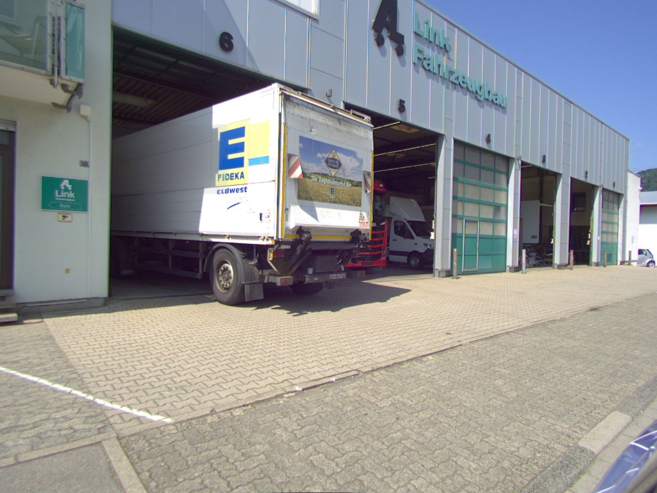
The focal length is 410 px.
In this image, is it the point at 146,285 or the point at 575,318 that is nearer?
the point at 575,318

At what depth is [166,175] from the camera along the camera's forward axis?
874 cm

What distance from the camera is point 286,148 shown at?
6427 mm

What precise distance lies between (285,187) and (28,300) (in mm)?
4306

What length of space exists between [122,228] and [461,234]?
1130cm

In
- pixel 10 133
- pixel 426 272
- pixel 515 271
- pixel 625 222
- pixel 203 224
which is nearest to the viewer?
pixel 10 133

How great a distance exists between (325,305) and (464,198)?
938cm

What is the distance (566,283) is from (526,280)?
1290 millimetres

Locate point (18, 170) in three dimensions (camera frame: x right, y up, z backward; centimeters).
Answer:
(-470, 111, -603)

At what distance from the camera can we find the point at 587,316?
8.30 m

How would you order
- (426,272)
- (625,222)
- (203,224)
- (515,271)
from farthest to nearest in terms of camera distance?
(625,222) → (515,271) → (426,272) → (203,224)

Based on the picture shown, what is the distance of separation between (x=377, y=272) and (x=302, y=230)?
28.3ft

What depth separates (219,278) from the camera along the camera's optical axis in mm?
7694

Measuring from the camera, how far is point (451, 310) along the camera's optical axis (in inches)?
317

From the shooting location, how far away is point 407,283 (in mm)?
11762

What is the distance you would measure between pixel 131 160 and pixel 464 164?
1133 centimetres

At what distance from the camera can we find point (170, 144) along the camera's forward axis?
8.64 meters

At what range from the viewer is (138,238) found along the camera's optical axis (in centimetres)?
1000

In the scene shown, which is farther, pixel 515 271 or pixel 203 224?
pixel 515 271

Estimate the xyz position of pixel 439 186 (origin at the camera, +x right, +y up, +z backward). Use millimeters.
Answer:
(3786, 1991, -14072)

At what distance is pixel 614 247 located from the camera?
90.8ft

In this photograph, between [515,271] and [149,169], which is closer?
[149,169]

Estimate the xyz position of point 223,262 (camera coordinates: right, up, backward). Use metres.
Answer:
(-2.00, -0.29, -7.63)
